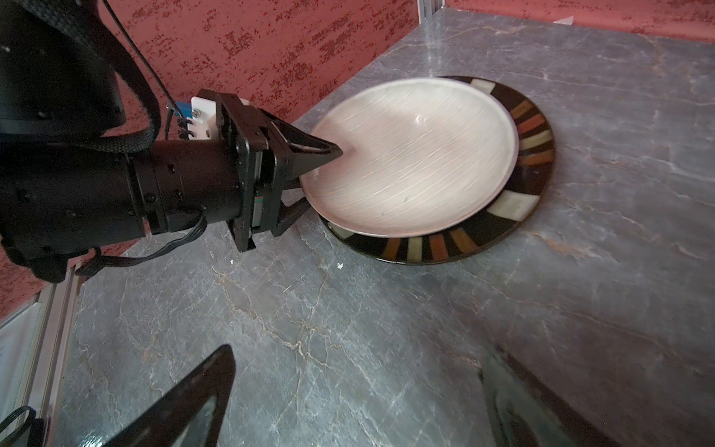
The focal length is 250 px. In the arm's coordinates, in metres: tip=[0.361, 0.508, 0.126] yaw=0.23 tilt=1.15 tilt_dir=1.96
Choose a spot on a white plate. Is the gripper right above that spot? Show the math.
White plate: at (418, 155)
Spot straight below the gripper: (400, 389)
Offset right in the image ~ 0.045 m
Offset up in the image ~ 0.186 m
Image right, in the arm's axes = (cos(yaw), sin(yaw)) = (cos(0.23), sin(0.23)) = (0.974, 0.228)
Image up, in the arm's axes = (-sin(yaw), cos(yaw)) = (-0.228, 0.974)
Move = offset right * image right + offset up * image up = 0.045 * (0.974, 0.228) + 0.186 * (-0.228, 0.974) = (0.001, 0.191) m
Target = tip + move = (0.361, 0.508) + (0.001, 0.191) = (0.362, 0.699) m
Length of the move = sqrt(0.001**2 + 0.191**2) = 0.191 m
Lined up (within 0.02 m)? 0.191 >= 0.02, so no
